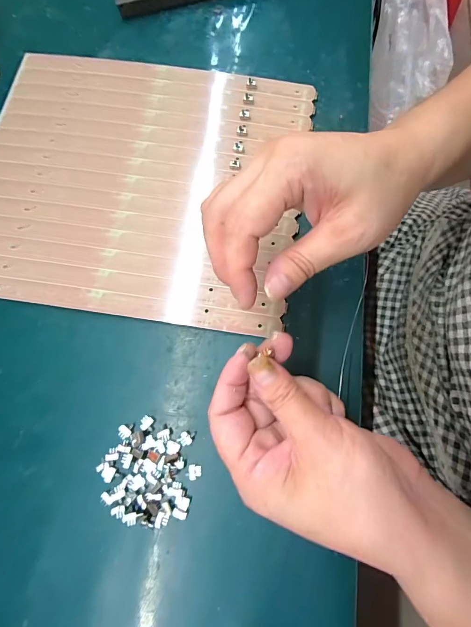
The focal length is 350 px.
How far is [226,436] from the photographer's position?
0.192m

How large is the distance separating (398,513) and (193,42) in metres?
0.418

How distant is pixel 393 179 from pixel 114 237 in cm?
22.2

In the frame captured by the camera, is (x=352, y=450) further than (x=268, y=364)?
No

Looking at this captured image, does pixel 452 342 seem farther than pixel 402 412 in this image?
No

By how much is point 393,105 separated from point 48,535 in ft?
2.392

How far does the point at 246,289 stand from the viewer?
176 millimetres

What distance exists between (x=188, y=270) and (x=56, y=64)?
0.251 metres

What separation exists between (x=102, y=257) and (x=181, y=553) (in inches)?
8.73

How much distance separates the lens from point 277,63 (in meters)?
0.321

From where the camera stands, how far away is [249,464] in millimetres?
184

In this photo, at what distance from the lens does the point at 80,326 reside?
29.0 centimetres

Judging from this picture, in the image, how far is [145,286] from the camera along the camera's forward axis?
0.939 ft

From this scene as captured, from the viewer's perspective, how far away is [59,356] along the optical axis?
0.292 metres

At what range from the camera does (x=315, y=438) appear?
0.169m

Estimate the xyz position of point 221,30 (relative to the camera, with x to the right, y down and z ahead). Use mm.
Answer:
(-13, -286, 334)

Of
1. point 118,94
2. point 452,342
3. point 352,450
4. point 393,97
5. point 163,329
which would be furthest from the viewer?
point 393,97

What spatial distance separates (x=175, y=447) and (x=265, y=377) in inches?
4.38

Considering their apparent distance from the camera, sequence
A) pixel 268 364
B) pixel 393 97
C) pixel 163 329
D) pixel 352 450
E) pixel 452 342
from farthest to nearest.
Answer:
pixel 393 97 > pixel 163 329 > pixel 452 342 > pixel 268 364 > pixel 352 450

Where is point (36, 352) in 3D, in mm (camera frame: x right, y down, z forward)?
(-150, 28, 293)

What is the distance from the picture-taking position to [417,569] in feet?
0.526

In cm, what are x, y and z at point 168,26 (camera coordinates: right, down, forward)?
(-6.6, -29.4, 34.4)

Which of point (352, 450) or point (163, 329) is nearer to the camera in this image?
point (352, 450)
